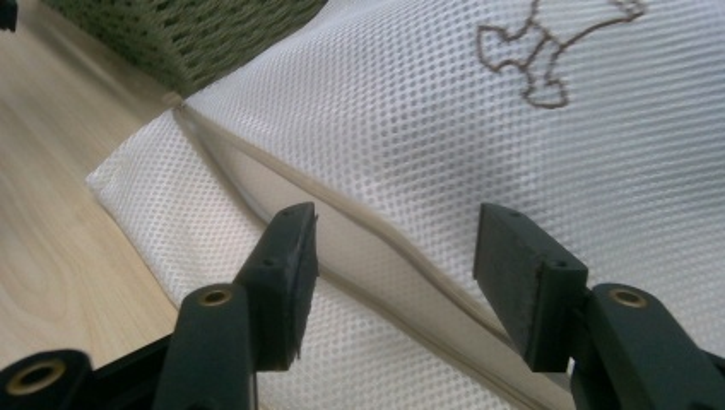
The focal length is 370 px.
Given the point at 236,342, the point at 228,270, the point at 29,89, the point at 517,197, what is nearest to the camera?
the point at 236,342

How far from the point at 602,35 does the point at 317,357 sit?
183 mm

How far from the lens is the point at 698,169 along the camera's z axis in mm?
135

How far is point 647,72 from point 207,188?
22.5 cm

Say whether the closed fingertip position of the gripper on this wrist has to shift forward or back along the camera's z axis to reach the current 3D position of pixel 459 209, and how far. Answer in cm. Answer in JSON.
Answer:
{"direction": "forward", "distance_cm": 3.4}

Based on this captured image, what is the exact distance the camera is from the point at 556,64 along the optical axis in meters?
0.15

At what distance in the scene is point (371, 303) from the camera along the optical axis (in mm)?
178

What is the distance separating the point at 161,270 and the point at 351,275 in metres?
0.10

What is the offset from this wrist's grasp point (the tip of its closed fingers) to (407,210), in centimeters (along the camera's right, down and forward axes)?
(1.0, -0.4, 3.9)

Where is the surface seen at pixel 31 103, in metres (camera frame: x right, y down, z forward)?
(-0.255, -0.078, 0.285)

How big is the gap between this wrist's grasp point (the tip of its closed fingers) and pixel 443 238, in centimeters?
4.1

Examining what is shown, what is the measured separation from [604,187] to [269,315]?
0.14 m

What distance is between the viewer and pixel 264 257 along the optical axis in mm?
76

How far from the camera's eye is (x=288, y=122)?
0.18m

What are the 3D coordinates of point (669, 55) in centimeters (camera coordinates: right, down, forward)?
(12.2, -5.9, 14.7)

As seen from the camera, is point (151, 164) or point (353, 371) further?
point (151, 164)

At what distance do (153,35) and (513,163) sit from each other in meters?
0.23

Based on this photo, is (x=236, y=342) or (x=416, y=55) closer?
(x=236, y=342)

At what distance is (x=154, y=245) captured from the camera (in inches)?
8.00

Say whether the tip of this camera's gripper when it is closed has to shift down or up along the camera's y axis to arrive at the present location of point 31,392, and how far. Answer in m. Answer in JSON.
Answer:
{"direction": "down", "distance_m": 0.019}

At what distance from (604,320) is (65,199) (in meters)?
0.29

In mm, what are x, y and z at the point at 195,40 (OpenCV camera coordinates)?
(-108, -107, 241)

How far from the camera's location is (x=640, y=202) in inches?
5.52

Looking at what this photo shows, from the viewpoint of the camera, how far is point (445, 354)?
16.7 centimetres

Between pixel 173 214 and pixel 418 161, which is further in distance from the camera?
pixel 173 214

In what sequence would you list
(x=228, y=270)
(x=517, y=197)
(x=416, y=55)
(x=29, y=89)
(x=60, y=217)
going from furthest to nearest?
(x=29, y=89) > (x=60, y=217) > (x=228, y=270) > (x=416, y=55) > (x=517, y=197)

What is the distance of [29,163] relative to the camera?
0.837 feet
